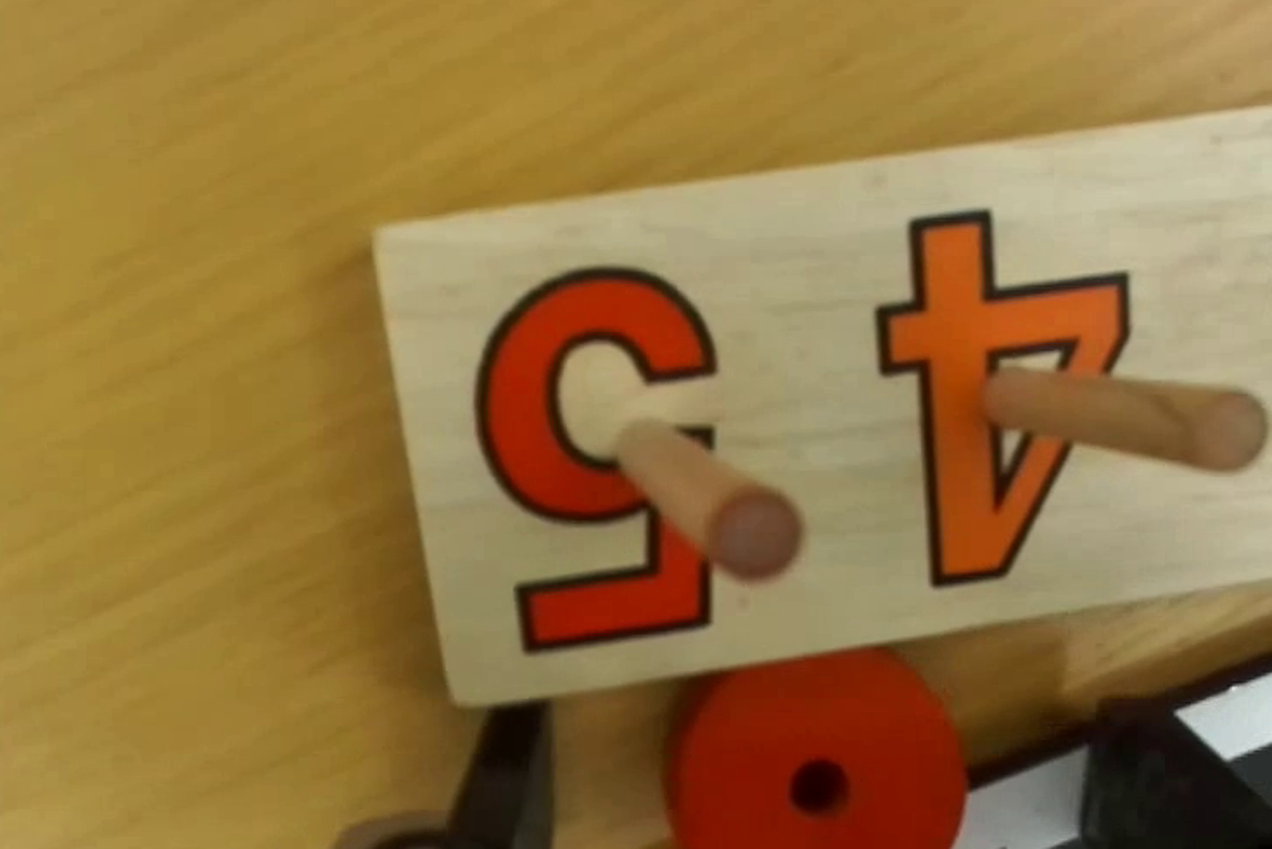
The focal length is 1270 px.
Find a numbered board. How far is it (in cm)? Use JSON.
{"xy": [802, 348], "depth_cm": 13.6}
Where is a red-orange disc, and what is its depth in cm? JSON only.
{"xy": [816, 848], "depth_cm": 15.3}
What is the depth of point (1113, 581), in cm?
14.7
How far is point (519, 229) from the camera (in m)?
0.131
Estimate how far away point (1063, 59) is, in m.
0.145
